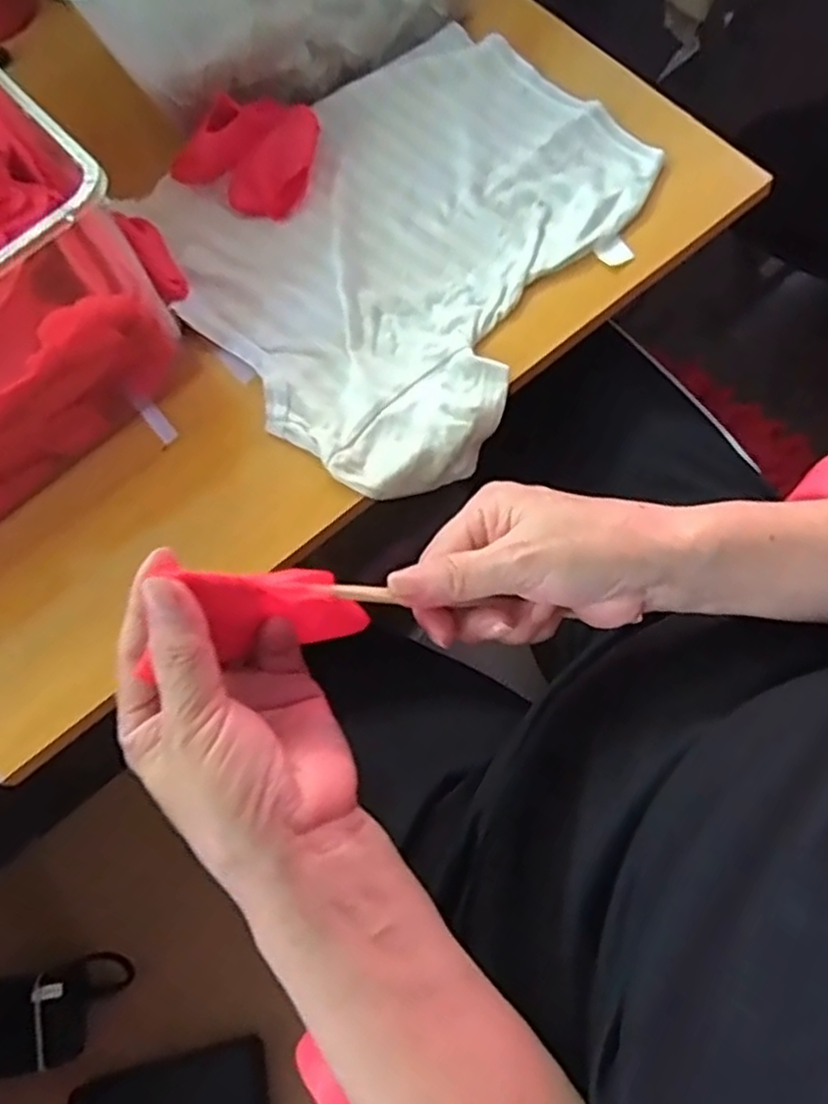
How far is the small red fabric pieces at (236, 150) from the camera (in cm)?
49.9
